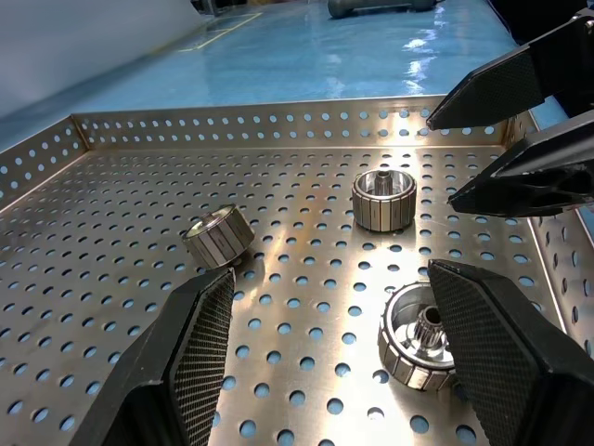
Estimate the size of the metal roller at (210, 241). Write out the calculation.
Actual size ≈ 3.5 cm
Opposite edges: (192, 254), (244, 219)
Size in pixels = √((244 - 192)² + (254 - 219)²) = 63 px
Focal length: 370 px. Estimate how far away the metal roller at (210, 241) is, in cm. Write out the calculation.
Depth = focal length · actual size / size in pixels = 370 · 3.5 / 63 = 20.6 cm
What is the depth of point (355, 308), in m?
0.186
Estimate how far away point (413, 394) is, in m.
0.146
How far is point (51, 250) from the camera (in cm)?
26.4
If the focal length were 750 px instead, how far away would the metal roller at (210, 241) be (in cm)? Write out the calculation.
Depth = focal length · actual size / size in pixels = 750 · 3.5 / 63 = 41.7 cm
